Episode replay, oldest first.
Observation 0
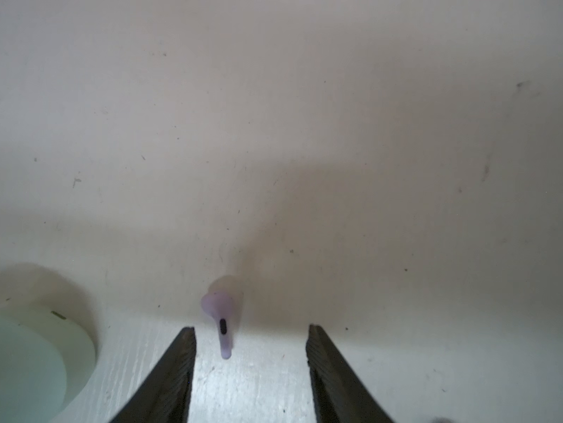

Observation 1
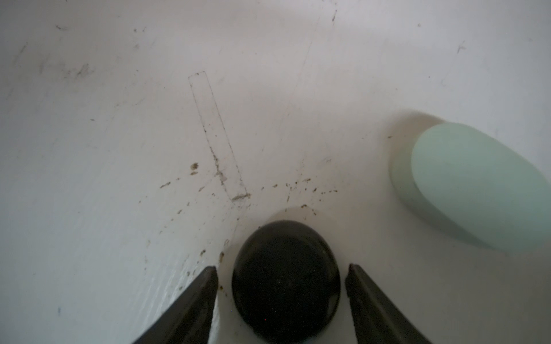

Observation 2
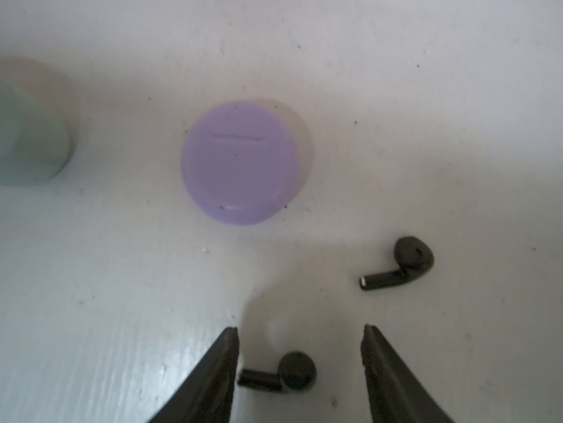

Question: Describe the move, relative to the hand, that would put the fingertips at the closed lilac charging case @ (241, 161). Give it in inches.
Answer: 0.9 in to the left / 2.4 in up / 1.2 in forward

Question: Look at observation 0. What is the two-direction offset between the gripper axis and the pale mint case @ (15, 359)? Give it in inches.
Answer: 4.1 in to the left / 0.7 in down

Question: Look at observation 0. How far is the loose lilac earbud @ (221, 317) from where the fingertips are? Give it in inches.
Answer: About 1.5 in

